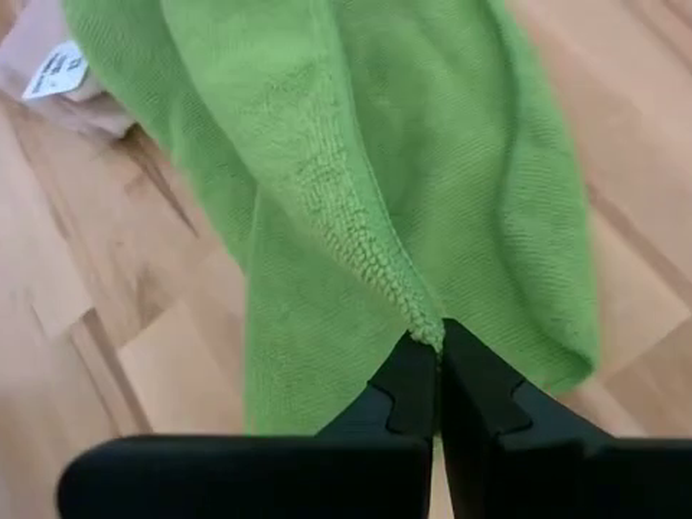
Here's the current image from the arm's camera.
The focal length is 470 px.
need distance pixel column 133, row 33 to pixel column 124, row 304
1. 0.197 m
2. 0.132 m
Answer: 2
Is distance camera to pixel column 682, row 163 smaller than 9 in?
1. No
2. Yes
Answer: 2
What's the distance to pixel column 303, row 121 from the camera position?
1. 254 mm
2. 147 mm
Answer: 2
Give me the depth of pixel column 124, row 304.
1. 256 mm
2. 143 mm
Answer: 1
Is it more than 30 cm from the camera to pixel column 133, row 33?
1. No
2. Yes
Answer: 1
